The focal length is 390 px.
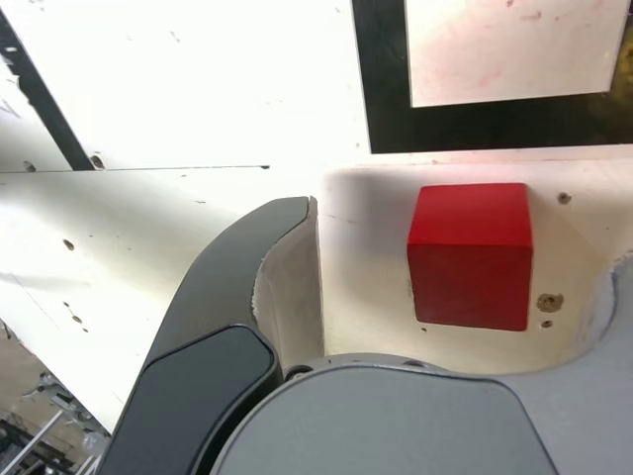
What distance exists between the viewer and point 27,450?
11.674 ft

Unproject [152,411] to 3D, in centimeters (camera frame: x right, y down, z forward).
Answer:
(-2.6, 2.8, 6.3)

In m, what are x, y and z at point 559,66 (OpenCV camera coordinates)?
(0.078, -0.054, 0.121)

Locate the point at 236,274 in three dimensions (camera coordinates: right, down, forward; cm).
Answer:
(-1.7, 0.8, 8.7)

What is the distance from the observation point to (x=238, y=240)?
9.8cm

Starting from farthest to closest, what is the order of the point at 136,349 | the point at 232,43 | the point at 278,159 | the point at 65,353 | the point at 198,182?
the point at 65,353 > the point at 136,349 > the point at 198,182 > the point at 278,159 > the point at 232,43

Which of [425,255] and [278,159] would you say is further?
[278,159]

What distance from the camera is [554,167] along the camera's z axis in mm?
140

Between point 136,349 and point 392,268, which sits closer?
point 392,268

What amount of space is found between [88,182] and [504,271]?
0.24m

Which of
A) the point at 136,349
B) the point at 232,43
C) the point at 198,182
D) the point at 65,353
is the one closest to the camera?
the point at 232,43

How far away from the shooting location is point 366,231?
187 mm

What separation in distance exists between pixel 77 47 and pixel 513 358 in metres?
0.27

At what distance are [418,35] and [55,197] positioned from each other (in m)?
0.25

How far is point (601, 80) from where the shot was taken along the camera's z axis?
0.391 feet

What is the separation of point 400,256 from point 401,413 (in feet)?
0.46

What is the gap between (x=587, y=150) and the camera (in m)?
0.13

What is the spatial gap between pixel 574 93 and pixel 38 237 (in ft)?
1.17

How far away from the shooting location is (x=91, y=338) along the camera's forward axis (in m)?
0.39

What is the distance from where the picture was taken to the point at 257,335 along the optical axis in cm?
7.2

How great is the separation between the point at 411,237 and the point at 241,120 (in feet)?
0.31

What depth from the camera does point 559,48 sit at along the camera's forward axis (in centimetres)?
11.8

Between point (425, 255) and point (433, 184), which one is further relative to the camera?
point (433, 184)
